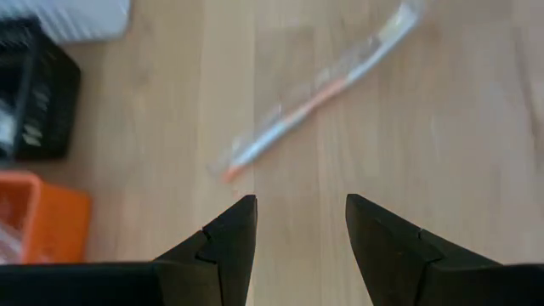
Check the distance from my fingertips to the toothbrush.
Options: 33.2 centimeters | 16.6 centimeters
16.6 centimeters
